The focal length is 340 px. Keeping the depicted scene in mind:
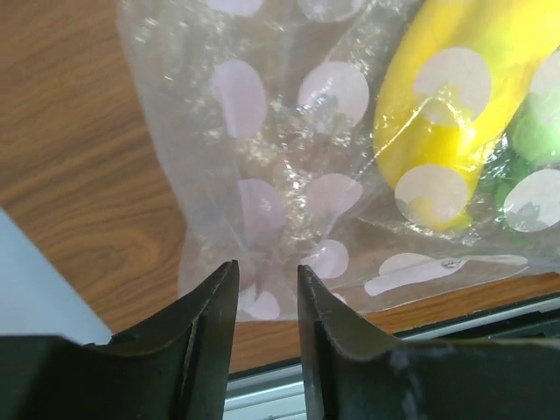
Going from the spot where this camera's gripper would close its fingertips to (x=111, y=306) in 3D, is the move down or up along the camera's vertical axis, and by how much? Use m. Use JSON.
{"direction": "down", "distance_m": 0.058}

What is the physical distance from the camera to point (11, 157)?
0.770ft

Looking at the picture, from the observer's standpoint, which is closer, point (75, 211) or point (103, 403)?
point (103, 403)

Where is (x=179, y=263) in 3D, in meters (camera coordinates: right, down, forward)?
(-0.085, 0.041, 0.273)

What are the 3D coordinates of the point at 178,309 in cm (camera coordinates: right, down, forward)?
(-2.9, 2.6, 9.2)

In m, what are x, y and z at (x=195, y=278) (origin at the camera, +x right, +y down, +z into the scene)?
(-0.074, 0.054, 0.279)

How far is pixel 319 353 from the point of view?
0.256 feet

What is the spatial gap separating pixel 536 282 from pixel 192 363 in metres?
0.291

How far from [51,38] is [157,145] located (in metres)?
0.082

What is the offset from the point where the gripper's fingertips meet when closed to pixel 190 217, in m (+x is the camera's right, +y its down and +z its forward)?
(-0.062, -0.021, 0.103)

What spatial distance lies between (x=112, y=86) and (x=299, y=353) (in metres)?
0.264

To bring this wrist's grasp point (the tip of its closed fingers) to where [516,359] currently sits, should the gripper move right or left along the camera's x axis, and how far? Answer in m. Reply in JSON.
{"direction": "right", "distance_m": 0.032}

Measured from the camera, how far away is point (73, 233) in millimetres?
263

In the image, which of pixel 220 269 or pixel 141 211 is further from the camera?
pixel 141 211

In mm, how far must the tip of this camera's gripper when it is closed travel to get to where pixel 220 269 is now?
24

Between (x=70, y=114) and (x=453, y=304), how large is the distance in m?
0.318

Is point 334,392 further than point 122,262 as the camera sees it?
No

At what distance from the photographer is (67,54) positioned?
20.1cm

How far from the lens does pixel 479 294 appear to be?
0.275m

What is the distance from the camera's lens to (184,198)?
9.59 inches

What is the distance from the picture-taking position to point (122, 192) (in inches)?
9.62

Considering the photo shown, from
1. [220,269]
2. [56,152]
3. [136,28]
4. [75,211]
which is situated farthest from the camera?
[75,211]

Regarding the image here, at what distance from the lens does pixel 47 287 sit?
0.289m

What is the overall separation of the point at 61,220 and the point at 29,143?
0.061 meters

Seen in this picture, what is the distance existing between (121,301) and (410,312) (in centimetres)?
24.9

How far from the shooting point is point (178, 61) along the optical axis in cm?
20.0

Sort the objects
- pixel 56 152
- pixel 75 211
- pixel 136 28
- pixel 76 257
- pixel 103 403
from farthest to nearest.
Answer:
pixel 76 257 > pixel 75 211 > pixel 56 152 > pixel 136 28 > pixel 103 403
